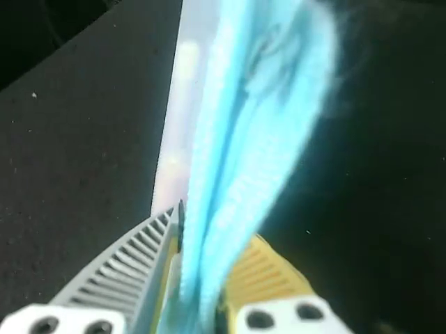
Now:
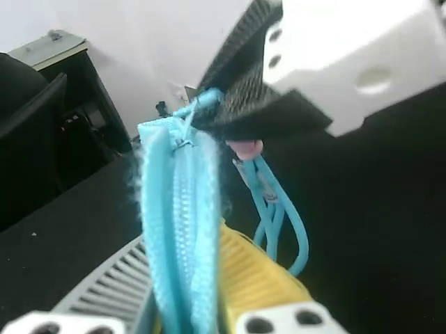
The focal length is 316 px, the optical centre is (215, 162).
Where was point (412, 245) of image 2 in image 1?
out of view
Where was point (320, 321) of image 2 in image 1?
on the gripper
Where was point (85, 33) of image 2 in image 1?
out of view
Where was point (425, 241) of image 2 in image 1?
out of view
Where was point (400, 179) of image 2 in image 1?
out of view
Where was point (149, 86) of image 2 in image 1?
out of view
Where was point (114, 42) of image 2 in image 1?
out of view
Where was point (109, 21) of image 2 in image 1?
out of view
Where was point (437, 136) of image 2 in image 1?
out of view
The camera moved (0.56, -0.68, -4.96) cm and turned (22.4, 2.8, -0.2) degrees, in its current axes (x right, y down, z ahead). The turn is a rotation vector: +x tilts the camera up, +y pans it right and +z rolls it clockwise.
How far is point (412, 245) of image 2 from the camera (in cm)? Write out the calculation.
Match in image 1: out of view, so can't triangulate
Depth by eye ≈ 29.3 cm
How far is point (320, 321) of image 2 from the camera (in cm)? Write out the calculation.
Match in image 1: it moves with the camera, so can't triangulate
Depth by eye ≈ 7.2 cm
